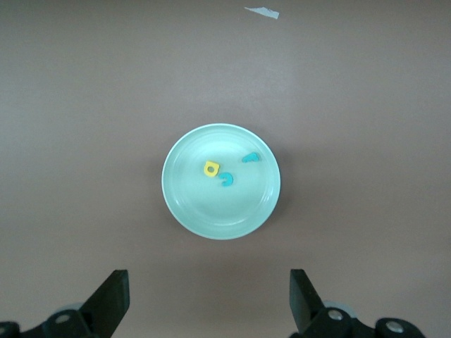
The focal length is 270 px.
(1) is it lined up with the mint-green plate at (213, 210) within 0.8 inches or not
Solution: no
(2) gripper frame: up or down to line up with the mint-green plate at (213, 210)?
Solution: down
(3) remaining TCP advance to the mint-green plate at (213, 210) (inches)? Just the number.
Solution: 12.5
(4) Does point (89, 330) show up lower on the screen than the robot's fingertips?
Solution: yes
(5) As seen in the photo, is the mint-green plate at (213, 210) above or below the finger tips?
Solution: above
